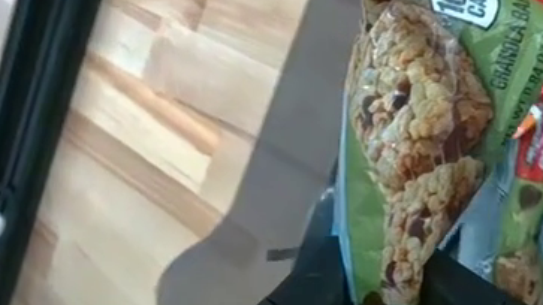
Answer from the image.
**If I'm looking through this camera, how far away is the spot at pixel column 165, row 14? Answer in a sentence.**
It's about 32.8 centimeters away.

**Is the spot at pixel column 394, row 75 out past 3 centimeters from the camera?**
yes

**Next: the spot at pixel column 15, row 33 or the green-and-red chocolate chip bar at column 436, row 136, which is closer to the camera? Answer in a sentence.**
The green-and-red chocolate chip bar at column 436, row 136 is nearer.

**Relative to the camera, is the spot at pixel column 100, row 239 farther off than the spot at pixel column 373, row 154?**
yes

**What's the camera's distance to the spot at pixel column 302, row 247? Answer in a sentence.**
The spot at pixel column 302, row 247 sits about 25.0 centimeters away.

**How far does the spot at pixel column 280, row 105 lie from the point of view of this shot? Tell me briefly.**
Maybe 26.6 centimeters.

